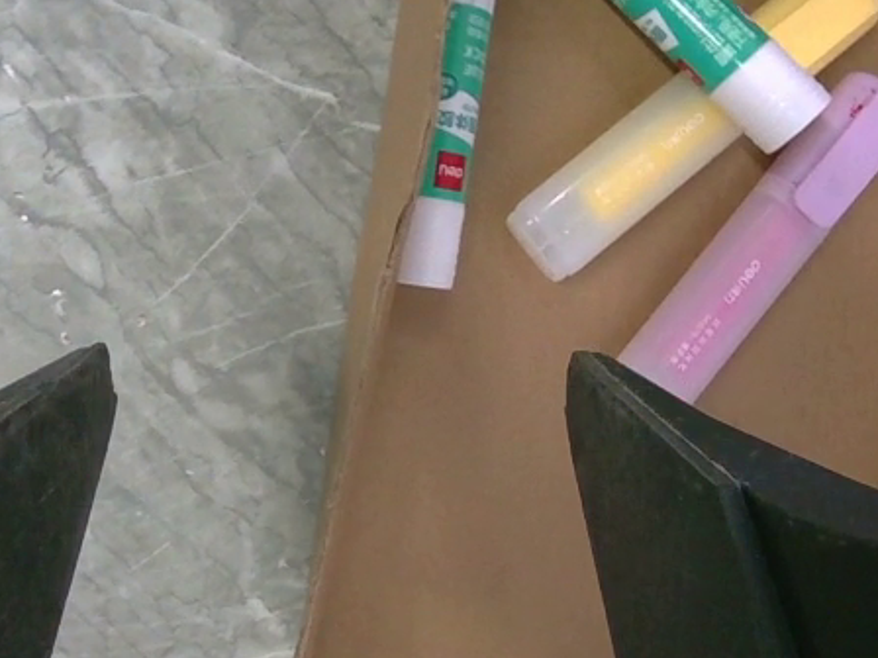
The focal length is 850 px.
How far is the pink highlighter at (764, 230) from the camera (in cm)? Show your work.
Actual span: about 2.2 cm
Edge pixels: (737, 209), (805, 263)
Span in pixels = sqrt((805 - 737)^2 + (263 - 209)^2) = 87 px
Distance = focal length * actual span / span in pixels = 850 * 2.2 / 87 = 21.5 cm
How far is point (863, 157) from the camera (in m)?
0.224
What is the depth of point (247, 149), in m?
0.220
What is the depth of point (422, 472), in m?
0.230
